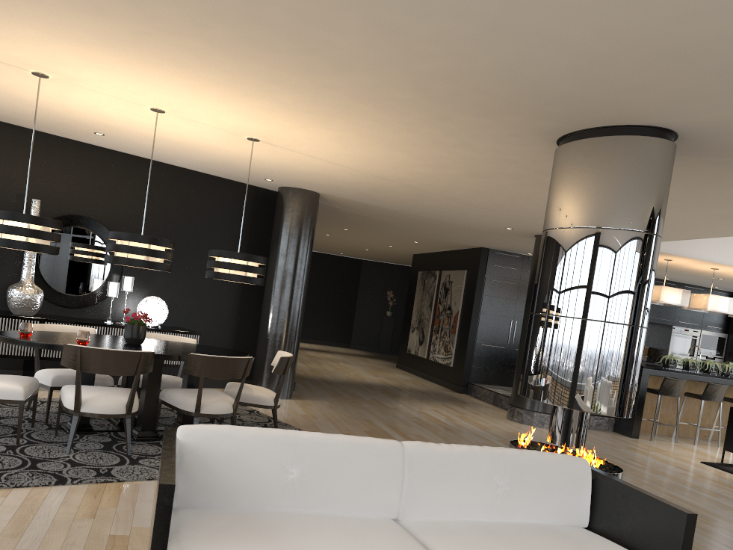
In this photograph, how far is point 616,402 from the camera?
4.14 meters

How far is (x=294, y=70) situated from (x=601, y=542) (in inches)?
124

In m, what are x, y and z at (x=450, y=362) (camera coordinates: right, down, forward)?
(1.62, 1.70, 12.66)

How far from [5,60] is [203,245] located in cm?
384

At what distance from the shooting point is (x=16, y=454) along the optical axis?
4466 millimetres

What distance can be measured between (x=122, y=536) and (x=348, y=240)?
11752 millimetres

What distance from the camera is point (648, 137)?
4.22 m

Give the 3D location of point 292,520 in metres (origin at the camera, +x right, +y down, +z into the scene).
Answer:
(-0.29, 0.96, 2.50)

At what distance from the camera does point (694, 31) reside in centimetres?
293

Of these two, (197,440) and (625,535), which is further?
(625,535)

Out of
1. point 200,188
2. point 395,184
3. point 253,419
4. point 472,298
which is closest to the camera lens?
point 253,419

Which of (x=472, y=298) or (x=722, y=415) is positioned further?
(x=472, y=298)

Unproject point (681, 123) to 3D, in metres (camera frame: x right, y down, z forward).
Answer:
(1.92, -0.91, 4.10)

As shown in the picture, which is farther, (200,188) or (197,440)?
(200,188)

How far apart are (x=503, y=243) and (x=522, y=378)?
688 cm

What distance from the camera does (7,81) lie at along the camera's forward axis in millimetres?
5464

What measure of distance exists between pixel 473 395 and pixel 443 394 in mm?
636

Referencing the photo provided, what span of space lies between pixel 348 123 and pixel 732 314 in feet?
28.1

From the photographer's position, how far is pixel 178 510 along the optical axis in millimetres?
2503

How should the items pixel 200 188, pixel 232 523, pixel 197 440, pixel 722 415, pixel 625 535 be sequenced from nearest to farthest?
pixel 232 523, pixel 197 440, pixel 625 535, pixel 200 188, pixel 722 415

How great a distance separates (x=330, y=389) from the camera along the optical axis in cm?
1012

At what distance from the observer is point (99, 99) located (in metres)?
5.60

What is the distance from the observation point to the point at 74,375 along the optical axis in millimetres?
5571
